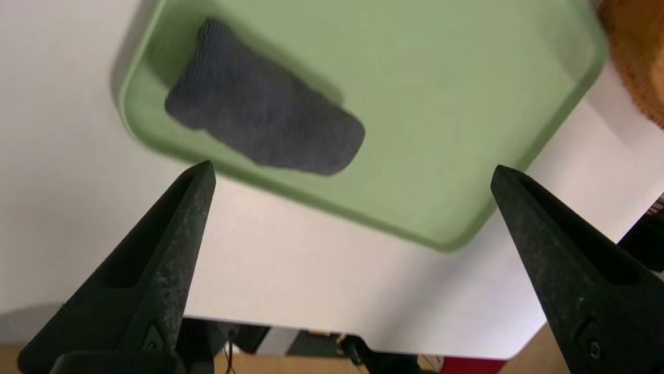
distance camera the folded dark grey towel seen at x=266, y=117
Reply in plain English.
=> Seen from the camera, the folded dark grey towel seen at x=266, y=117 lies at a depth of 0.213 metres.
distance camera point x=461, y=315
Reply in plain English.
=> Seen from the camera, point x=461, y=315 lies at a depth of 0.556 metres.
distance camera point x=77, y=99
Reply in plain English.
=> Seen from the camera, point x=77, y=99 lies at a depth of 0.211 metres.
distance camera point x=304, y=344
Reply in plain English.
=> Seen from the camera, point x=304, y=344 lies at a depth of 0.569 metres.
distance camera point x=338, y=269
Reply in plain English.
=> Seen from the camera, point x=338, y=269 lies at a depth of 0.384 metres.
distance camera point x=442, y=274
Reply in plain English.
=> Seen from the camera, point x=442, y=274 lies at a depth of 0.477 metres.
